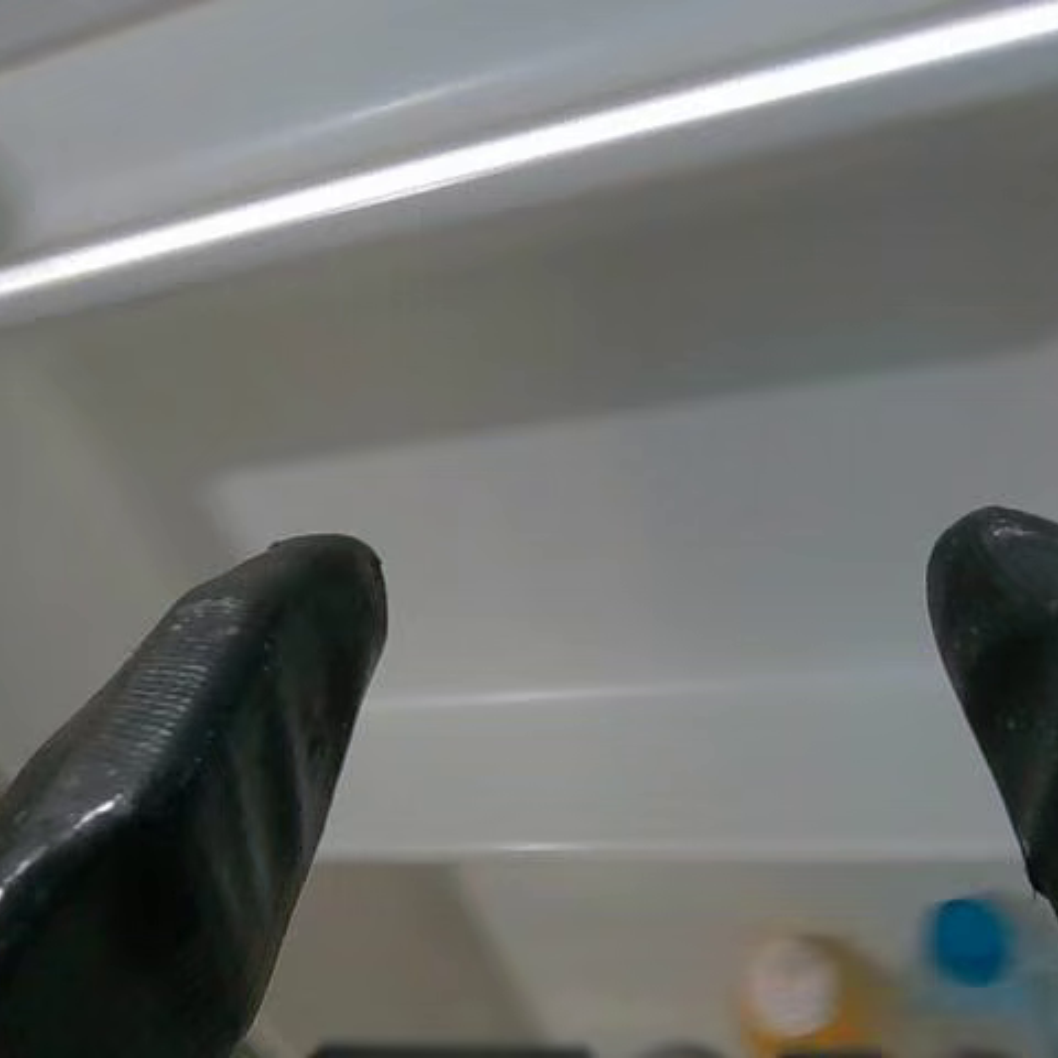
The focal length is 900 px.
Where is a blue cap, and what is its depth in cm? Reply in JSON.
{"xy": [968, 935], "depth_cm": 34.0}
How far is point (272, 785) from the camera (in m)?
0.07
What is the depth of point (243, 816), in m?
0.07
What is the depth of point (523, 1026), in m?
0.50
